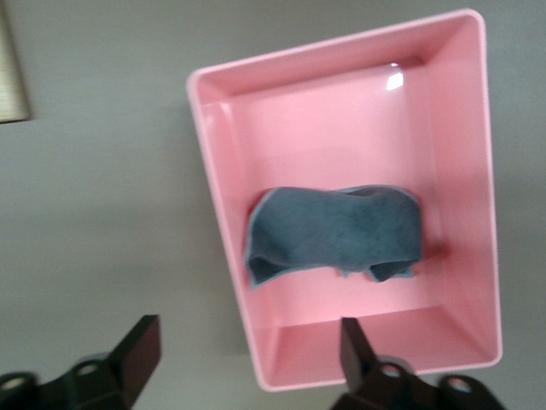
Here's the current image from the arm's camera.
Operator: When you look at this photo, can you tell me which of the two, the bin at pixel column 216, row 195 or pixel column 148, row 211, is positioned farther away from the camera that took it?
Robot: Pixel column 148, row 211.
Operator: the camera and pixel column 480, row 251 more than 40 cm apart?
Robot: No.
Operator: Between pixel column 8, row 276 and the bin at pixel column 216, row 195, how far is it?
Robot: ~36.3 cm.
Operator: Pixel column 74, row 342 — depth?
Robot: ~46.8 cm.
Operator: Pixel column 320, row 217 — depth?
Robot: ~36.1 cm.
